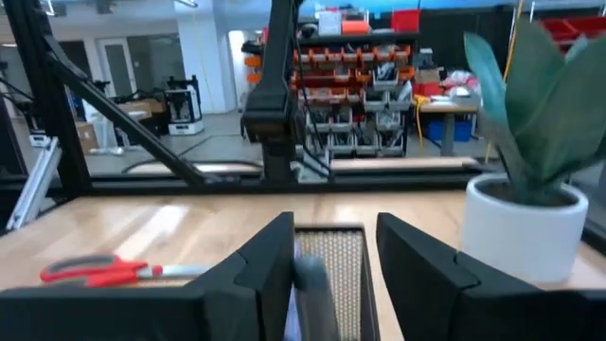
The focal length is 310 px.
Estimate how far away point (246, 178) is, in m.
0.52
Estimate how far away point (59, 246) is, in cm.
37.1
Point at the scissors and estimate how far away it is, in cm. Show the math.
Pixel: (96, 270)
Opposite edges: (41, 274), (193, 265)
Size in pixels = sqrt((193 - 41)^2 + (274 - 265)^2) = 152 px
Physical size: about 14.5 cm
Depth = focal length * physical size / size in pixels = 310 * 14.5 / 152 = 29.6 cm
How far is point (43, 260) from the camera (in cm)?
34.3
